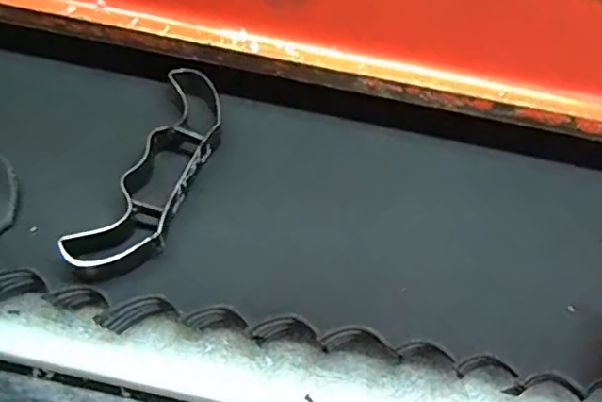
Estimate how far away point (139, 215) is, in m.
0.505
